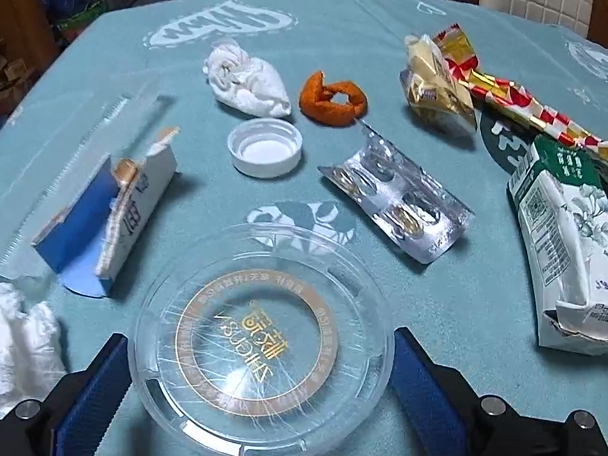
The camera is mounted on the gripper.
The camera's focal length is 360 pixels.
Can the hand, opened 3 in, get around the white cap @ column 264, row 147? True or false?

true

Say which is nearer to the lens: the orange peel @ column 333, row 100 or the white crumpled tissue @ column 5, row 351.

the white crumpled tissue

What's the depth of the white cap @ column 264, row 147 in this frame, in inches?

about 7.7 in

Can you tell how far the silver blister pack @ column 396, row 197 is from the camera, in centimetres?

about 16.4 cm

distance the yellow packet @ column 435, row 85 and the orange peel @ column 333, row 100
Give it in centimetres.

about 6.9 cm

